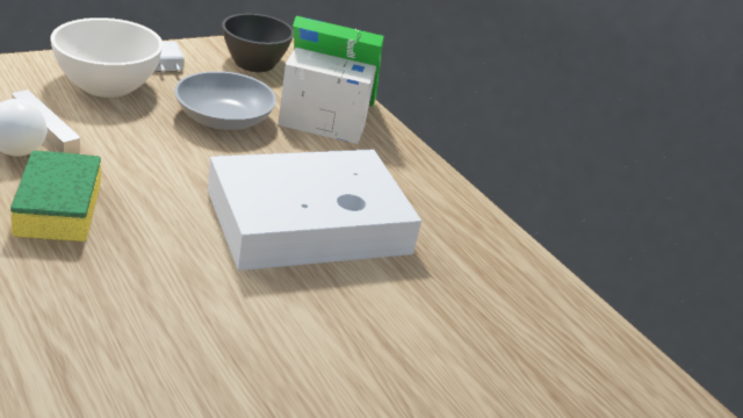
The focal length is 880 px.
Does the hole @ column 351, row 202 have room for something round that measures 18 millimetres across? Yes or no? Yes
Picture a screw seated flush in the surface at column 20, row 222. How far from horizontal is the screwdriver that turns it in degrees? 1 degree
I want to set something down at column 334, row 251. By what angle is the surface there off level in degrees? 90 degrees
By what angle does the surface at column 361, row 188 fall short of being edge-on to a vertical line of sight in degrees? 90 degrees
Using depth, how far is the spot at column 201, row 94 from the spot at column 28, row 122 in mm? 230 millimetres
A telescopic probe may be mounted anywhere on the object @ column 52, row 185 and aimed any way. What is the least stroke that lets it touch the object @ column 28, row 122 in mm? 23 millimetres
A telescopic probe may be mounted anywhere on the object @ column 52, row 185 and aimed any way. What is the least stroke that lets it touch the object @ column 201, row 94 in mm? 140 millimetres
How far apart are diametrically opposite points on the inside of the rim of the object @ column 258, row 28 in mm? 85 millimetres
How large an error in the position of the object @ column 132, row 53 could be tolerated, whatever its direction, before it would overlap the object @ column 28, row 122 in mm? 89 millimetres
